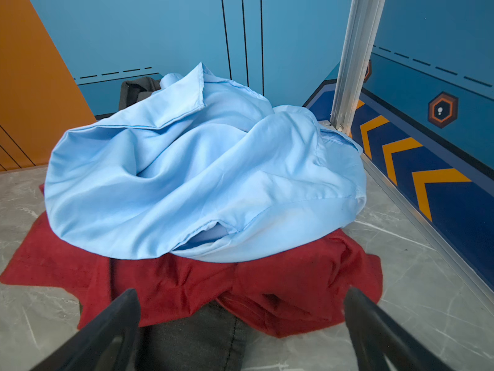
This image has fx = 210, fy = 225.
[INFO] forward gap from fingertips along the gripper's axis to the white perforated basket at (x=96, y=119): not visible
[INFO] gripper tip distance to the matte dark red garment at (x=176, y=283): 142 millimeters
